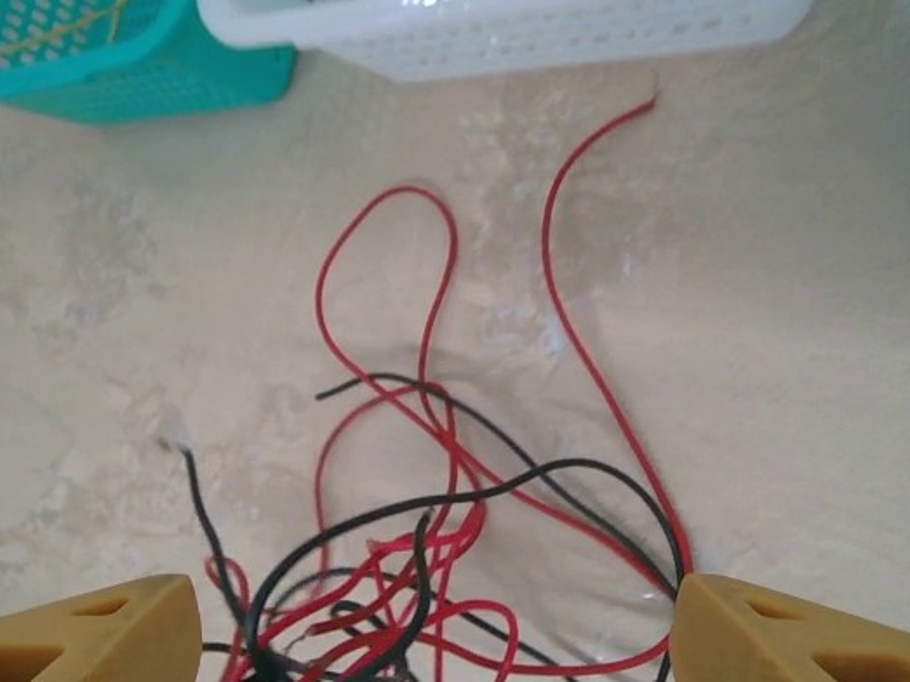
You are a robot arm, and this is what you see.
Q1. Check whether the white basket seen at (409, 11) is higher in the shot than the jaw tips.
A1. yes

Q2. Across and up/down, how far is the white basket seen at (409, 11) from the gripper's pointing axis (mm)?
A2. 10 millimeters to the left / 74 millimeters up

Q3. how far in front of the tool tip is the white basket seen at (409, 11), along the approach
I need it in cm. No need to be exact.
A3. 19 centimeters

